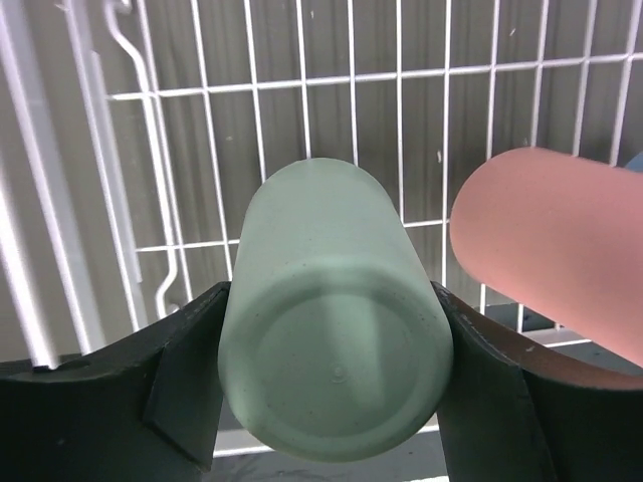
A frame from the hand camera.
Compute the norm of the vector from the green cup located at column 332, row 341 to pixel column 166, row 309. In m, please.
~0.217 metres.
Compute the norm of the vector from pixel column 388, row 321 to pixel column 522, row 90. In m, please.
~0.235 metres.
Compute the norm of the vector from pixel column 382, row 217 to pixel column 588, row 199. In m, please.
~0.086 metres.
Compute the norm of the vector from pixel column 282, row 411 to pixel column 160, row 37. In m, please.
~0.233 metres.
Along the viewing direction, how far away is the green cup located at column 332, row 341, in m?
~0.097 metres.
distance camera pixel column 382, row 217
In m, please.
~0.136 metres.
